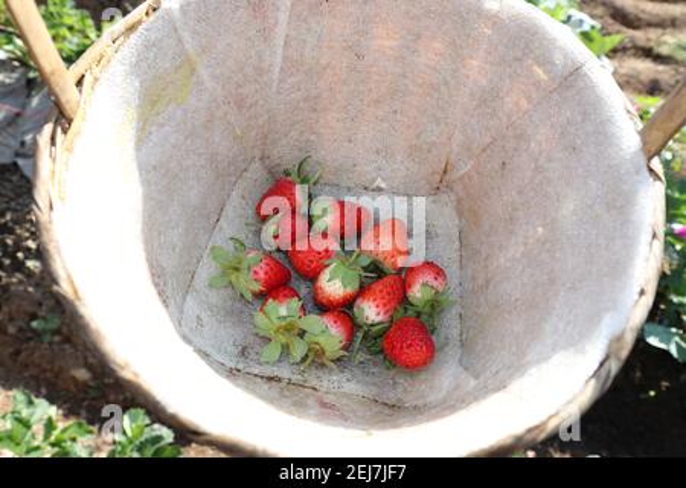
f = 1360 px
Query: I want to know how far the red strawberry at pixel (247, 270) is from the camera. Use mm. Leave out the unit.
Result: 874
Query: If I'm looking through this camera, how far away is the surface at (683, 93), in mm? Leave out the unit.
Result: 751
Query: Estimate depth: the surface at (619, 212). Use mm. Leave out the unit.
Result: 761
